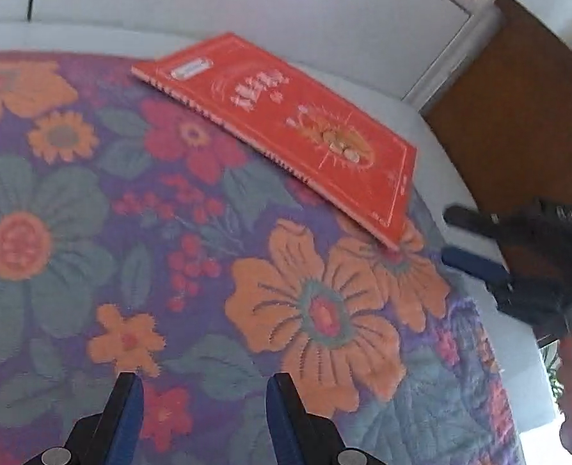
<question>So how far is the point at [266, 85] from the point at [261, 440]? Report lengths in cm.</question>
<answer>27.6 centimetres</answer>
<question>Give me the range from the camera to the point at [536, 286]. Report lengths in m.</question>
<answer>0.251 metres</answer>
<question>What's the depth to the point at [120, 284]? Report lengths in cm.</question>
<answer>16.4 centimetres</answer>
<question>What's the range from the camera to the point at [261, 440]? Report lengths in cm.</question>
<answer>15.5 centimetres</answer>
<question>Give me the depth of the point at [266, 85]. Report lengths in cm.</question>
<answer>32.5 centimetres</answer>
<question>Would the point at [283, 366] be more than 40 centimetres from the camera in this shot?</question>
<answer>nope</answer>
